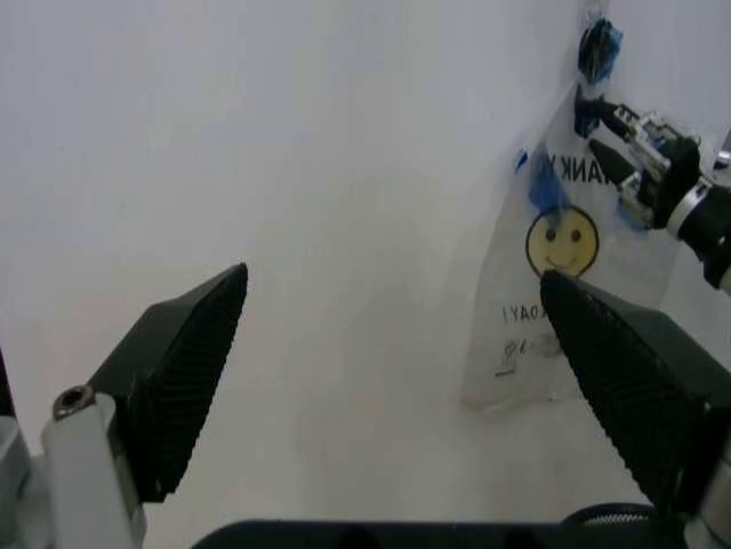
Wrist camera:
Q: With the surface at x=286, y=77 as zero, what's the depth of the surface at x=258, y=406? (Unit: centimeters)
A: 8.1 cm
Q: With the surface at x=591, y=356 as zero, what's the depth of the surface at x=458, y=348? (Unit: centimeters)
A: 44.3 cm
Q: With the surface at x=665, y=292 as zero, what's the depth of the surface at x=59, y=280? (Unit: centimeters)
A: -8.1 cm
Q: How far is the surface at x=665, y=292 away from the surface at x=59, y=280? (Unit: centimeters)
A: 86.1 cm
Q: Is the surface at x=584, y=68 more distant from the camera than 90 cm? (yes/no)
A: No
